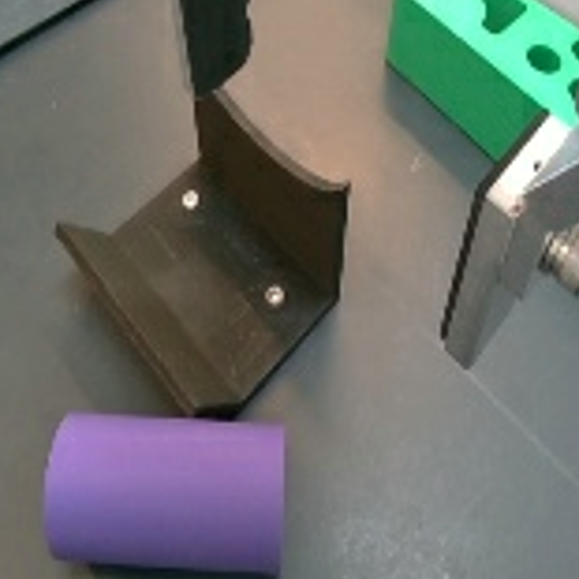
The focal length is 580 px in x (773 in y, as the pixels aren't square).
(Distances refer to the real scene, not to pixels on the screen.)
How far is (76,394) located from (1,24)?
0.24m

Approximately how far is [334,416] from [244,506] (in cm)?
8.2

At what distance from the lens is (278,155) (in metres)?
0.32

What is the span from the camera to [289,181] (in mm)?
310

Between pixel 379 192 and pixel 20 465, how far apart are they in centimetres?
24.1

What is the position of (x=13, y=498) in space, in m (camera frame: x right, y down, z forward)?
(-0.137, 0.078, 0.290)

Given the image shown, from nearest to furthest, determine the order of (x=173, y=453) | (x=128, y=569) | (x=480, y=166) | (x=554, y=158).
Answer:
(x=554, y=158), (x=173, y=453), (x=128, y=569), (x=480, y=166)

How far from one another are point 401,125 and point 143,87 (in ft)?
0.61

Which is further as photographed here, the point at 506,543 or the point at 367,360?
the point at 367,360

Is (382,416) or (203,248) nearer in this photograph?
(382,416)

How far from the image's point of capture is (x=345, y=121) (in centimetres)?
40.9

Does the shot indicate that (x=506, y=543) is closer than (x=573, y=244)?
No

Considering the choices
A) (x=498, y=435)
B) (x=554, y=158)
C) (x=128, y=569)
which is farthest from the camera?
(x=498, y=435)

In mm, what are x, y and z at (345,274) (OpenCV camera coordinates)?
(34, -7, 351)

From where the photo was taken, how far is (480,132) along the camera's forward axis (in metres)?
0.39

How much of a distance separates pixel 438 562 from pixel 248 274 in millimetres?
156

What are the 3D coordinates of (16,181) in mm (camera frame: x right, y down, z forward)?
(-178, -53, 383)

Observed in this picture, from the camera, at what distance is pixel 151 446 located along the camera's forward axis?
0.25m

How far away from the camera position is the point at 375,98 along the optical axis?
16.54 inches

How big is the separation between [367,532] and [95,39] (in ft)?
1.12

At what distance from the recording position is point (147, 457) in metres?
0.25

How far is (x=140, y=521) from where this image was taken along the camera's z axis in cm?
24.2

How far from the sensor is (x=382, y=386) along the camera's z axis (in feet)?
1.04
